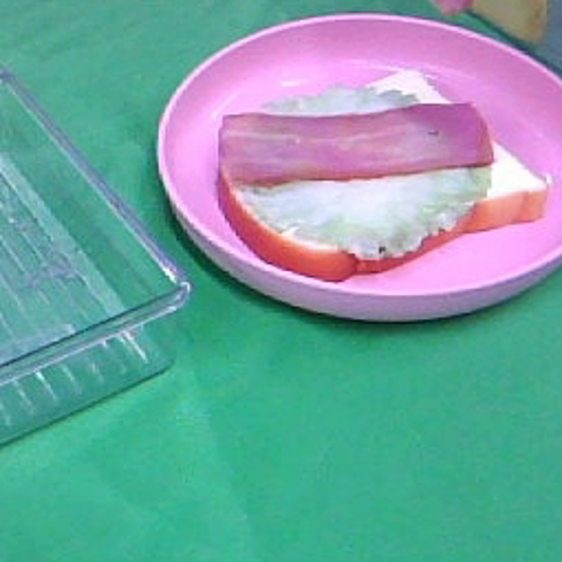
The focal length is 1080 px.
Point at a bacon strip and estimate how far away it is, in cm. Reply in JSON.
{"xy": [265, 148], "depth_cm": 51.3}
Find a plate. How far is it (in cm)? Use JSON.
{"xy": [541, 120], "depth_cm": 54.4}
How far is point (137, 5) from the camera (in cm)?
65.9
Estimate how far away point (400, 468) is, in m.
0.433
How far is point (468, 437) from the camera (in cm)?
44.2
